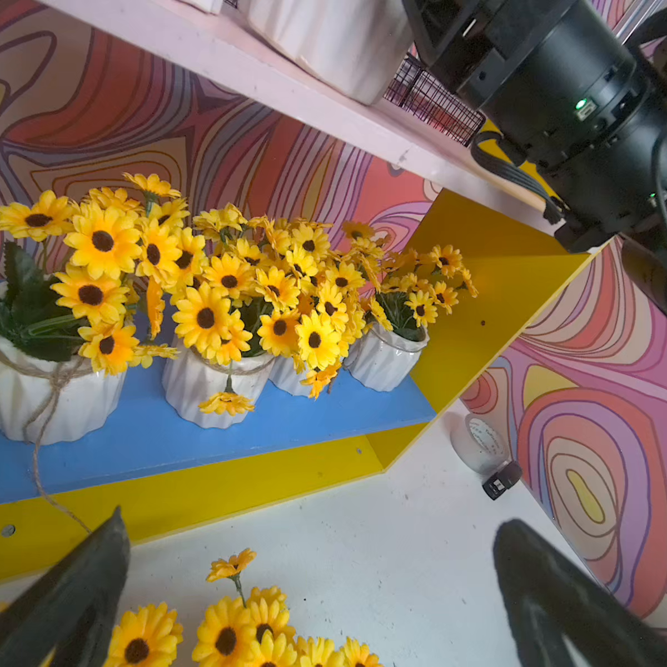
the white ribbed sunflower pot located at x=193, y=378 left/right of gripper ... left
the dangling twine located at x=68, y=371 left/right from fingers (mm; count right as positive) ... -149
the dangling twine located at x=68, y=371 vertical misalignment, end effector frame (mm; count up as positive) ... -38
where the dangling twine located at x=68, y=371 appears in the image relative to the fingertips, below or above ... above
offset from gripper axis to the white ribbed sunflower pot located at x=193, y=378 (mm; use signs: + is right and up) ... (-93, -81)
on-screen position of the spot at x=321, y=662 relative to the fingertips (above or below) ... below
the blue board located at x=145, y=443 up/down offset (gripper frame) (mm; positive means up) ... -122
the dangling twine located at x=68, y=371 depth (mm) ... 229
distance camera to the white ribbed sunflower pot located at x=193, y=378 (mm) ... 299
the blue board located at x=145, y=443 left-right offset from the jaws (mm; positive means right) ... -130
